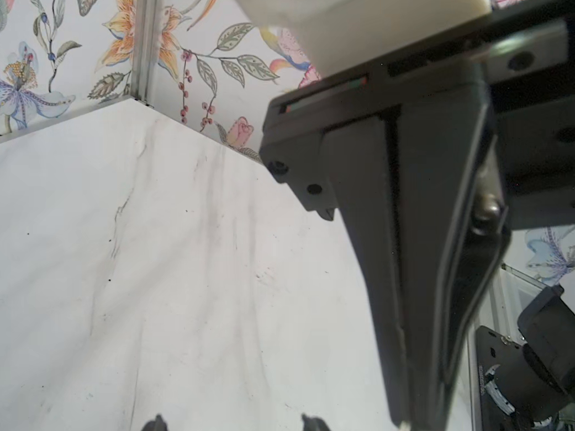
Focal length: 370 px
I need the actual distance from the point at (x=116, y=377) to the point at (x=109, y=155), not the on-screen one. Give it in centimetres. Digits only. 36.8
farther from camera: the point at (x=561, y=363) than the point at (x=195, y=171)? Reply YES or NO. NO
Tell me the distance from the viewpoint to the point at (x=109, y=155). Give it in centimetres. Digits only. 57.3
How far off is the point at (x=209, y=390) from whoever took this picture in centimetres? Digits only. 34.3
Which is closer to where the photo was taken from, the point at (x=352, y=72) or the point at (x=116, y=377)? point at (x=352, y=72)
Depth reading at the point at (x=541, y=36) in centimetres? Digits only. 11.0
